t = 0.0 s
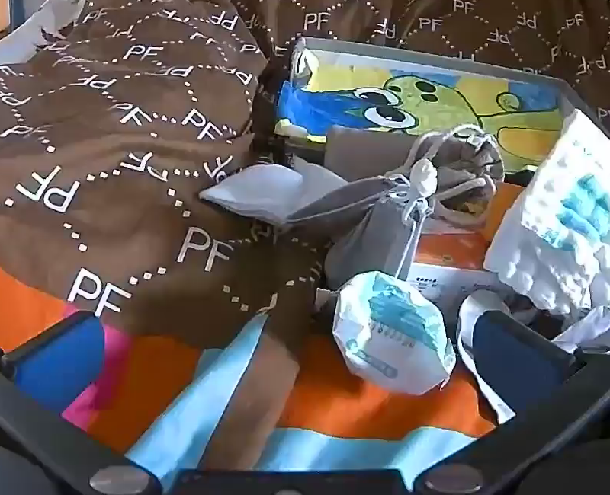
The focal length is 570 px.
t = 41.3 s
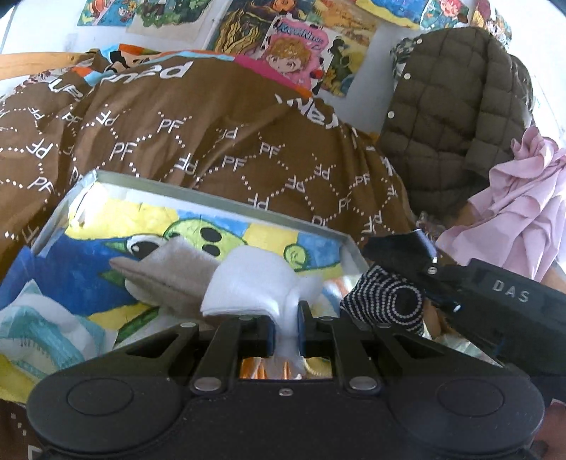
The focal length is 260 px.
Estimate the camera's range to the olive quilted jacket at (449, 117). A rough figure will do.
That's 554 millimeters.
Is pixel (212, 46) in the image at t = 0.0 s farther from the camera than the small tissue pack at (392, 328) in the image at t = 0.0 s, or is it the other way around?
Pixel (212, 46) in the image at t = 0.0 s, it's more distant.
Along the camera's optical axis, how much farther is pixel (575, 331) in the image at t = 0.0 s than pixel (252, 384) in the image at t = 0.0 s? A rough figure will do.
71 millimeters behind.
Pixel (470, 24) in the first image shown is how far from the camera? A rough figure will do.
Pixel (470, 24) in the first image shown sits about 733 millimeters away.
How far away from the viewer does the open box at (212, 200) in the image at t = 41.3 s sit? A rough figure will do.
Around 304 millimeters.
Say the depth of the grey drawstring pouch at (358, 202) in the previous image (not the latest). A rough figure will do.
About 322 millimeters.
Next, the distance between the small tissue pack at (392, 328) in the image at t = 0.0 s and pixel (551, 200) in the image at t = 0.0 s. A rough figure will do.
130 millimeters
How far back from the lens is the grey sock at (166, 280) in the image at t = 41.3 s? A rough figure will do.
Looks like 173 millimeters.
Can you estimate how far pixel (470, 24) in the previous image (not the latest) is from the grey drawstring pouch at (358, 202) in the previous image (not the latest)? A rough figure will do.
Estimated: 540 millimeters.
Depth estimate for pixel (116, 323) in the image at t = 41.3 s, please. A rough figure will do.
Pixel (116, 323) in the image at t = 41.3 s sits about 171 millimeters away.
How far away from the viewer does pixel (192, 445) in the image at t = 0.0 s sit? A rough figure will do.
Estimated at 238 millimeters.
